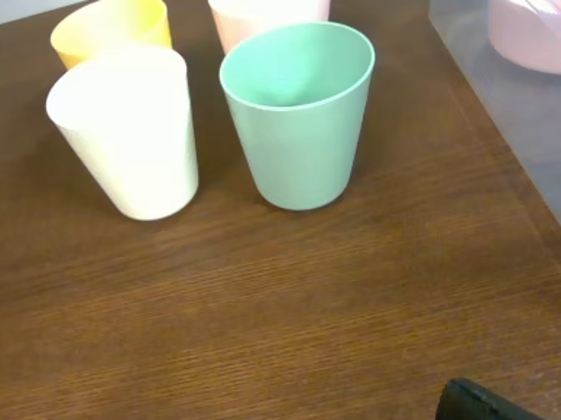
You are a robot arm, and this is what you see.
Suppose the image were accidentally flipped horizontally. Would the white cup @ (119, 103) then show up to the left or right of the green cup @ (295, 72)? right
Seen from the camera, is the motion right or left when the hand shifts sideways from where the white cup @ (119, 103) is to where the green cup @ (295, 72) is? right
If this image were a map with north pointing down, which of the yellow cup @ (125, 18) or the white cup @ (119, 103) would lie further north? the white cup
